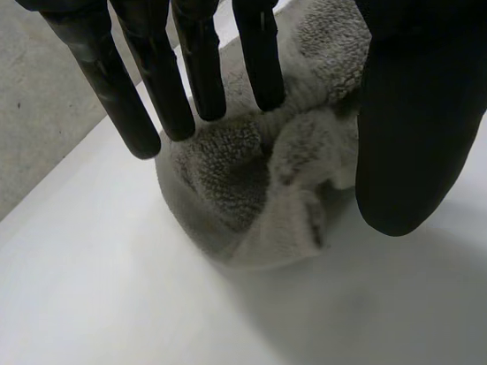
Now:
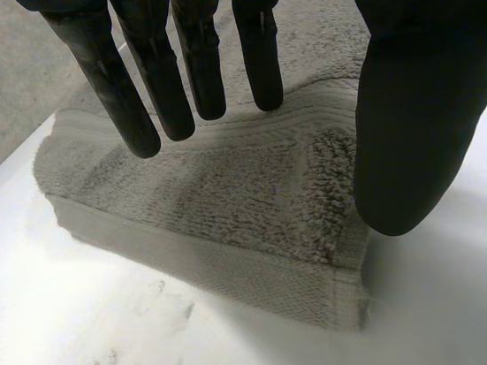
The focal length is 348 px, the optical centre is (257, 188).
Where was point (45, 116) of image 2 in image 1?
[70, 148]
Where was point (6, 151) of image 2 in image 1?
[30, 184]
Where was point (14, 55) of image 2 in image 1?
[40, 88]
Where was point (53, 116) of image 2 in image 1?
[77, 148]
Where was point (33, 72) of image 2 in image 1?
[58, 104]
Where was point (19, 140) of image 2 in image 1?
[43, 172]
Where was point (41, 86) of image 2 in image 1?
[67, 118]
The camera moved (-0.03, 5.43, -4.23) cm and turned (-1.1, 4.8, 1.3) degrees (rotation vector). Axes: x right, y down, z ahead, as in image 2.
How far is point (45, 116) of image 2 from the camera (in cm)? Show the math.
Match in image 1: (70, 148)
Lens distortion: small
Corrected for the turn = (70, 148) rotated by (1.1, -4.8, -1.3) degrees = (29, 144)
Disparity in y = 144 - 116 = 28 px
Pixels from centre = 144 - 188 = -44 px
Depth = (focal length × move down - pixels from centre × move ahead) / disparity = (348 × 5.43 - (-44) × (-4.23)) / 28 = (1889.64 - 186.12) / 28 = 1703.52 / 28 = 60.8 cm
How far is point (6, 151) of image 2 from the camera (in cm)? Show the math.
Match in image 1: (30, 184)
Lens distortion: small
Corrected for the turn = (30, 184) rotated by (1.1, -4.8, -1.3) degrees = (-14, 183)
Disparity in y = 183 - 151 = 32 px
Pixels from centre = 183 - 188 = -5 px
Depth = (focal length × move down - pixels from centre × move ahead) / disparity = (348 × 5.43 - (-5) × (-4.23)) / 32 = (1889.64 - 21.15) / 32 = 1868.49 / 32 = 58.4 cm
